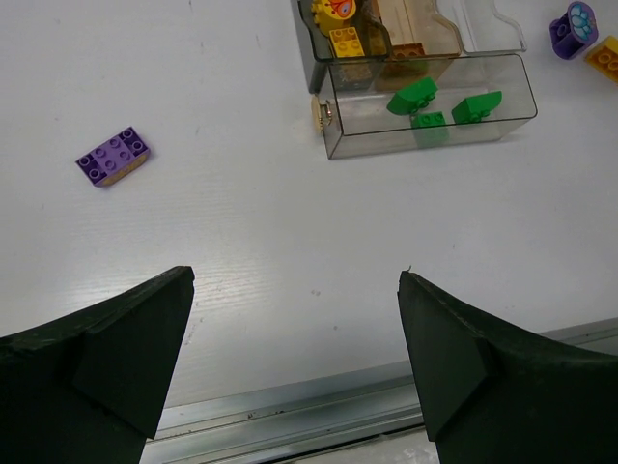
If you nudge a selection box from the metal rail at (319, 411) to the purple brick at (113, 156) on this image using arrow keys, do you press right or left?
Left.
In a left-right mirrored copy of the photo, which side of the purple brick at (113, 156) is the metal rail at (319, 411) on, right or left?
Left.
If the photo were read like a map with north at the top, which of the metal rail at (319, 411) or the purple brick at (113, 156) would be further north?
The purple brick.
